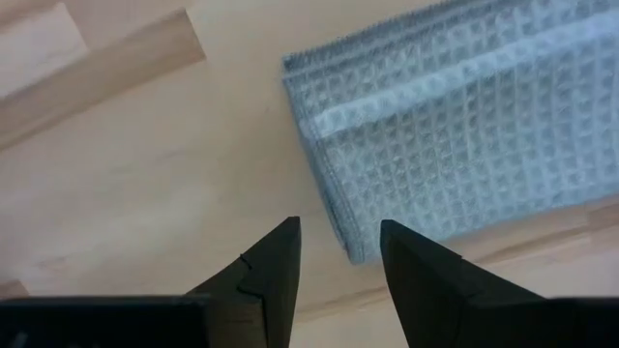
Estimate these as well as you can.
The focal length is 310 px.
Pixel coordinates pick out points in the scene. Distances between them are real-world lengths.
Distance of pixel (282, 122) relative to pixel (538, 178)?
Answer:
roughly 12.3 cm
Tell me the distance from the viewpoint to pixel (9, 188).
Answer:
roughly 17.6 cm
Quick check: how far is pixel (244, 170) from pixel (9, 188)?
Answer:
roughly 13.9 cm
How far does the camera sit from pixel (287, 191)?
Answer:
roughly 16.0 cm
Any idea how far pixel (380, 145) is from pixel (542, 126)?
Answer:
roughly 7.3 cm
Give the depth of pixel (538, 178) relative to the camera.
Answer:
roughly 14.6 cm
